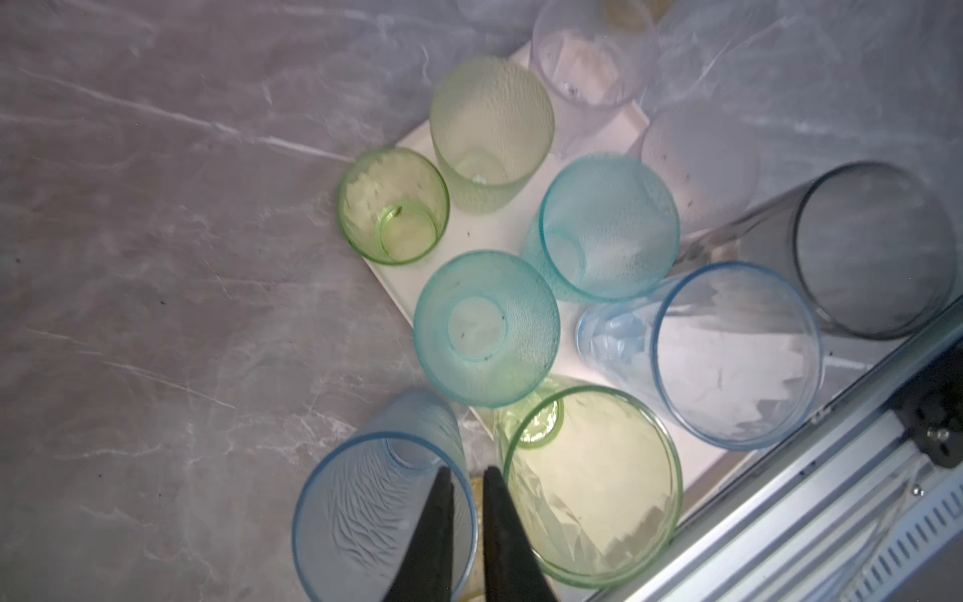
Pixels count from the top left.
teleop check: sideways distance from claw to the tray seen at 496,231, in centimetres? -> Probably 2.8 centimetres to the right.
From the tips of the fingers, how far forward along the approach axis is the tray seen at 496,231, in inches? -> Something like 9.2 inches.
